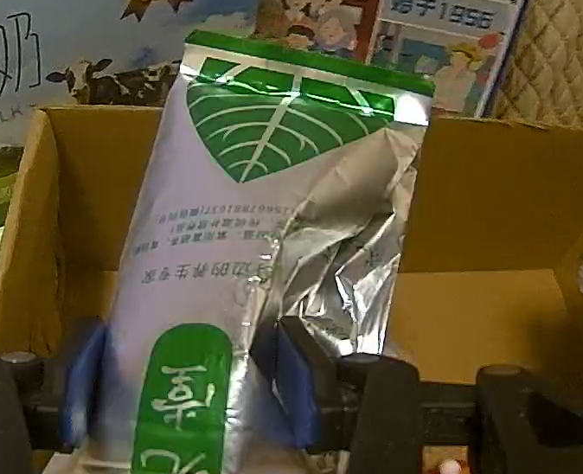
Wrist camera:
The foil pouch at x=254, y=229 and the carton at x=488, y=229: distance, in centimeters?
Approximately 28.8 centimeters.

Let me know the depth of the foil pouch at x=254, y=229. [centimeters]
That's 13.2 centimeters.

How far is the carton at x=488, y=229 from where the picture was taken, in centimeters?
It's 38.9 centimeters away.

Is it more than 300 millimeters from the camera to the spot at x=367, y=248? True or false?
false

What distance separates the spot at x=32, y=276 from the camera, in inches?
Estimated at 10.0 inches.

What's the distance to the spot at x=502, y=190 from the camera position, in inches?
Estimated at 14.2 inches.

